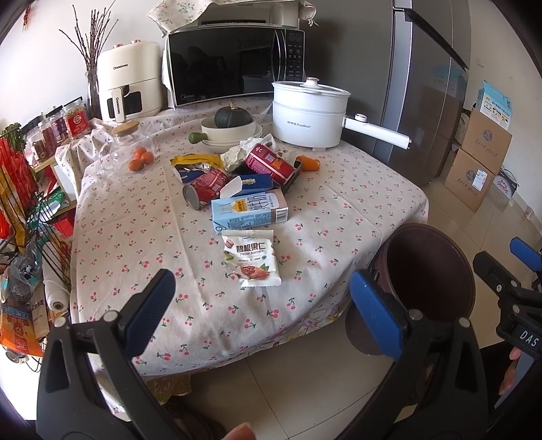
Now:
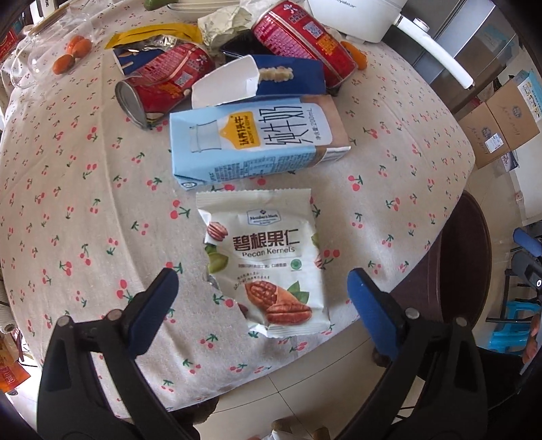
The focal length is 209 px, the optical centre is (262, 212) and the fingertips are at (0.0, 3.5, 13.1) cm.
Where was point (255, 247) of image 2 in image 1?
[245, 250]
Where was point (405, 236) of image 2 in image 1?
[332, 247]
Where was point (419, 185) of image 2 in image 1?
[347, 223]
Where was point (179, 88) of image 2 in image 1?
[214, 191]
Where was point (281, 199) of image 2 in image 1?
[258, 234]
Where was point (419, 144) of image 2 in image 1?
[351, 202]
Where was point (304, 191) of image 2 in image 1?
[269, 231]
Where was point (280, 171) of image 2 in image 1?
[258, 223]
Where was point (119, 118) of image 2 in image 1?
[182, 204]
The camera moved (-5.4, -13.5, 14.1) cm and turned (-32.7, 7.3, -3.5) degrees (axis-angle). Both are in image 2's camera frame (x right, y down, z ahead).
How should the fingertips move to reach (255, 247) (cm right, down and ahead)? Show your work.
Match in image 1: (245, 250)
Lens distortion: small
Corrected for the turn = (245, 250) rotated by (32.7, -7.3, 3.5) degrees = (216, 123)
Shift in y = 123 − 247 = -124 px
Pixels from centre = 123 − 212 = -89 px
Depth = (focal length × move down − pixels from centre × move ahead) / shift = (209 × (-13.5) − (-89) × 14.1) / (-124) = (-2821.5 − (-1254.9)) / (-124) = -1566.6 / (-124) = 12.6 cm
Right of the camera = (x − centre x) × depth / focal length = (255 − 262) × 12.6 / 209 = -0.4 cm
Down from the camera = (y − centre y) × depth / focal length = (247 − 212) × 12.6 / 209 = 2.1 cm
Offset = (right, down, depth) − fingertips = (-0.4, 2.1, 12.6) − (0.0, 3.5, 13.1) = (-0.4, -1.4, -0.5) cm
Between the fingers? maybe
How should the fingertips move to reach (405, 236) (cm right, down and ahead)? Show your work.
Match in image 1: (332, 247)
Lens distortion: noticeable, but triangulation still works here
Corrected for the turn = (332, 247) rotated by (32.7, -7.3, 3.5) degrees = (308, 127)
Shift in y = 127 − 236 = -109 px
Pixels from centre = 127 − 212 = -85 px
Depth = (focal length × move down − pixels from centre × move ahead) / shift = (209 × (-13.5) − (-85) × 14.1) / (-109) = (-2821.5 − (-1198.5)) / (-109) = -1623 / (-109) = 14.9 cm
Right of the camera ≈ 12.4 cm
Down from the camera ≈ 2.1 cm
Offset = (right, down, depth) − fingertips = (12.4, 2.1, 14.9) − (0.0, 3.5, 13.1) = (12.4, -1.4, 1.8) cm
Between the fingers? no
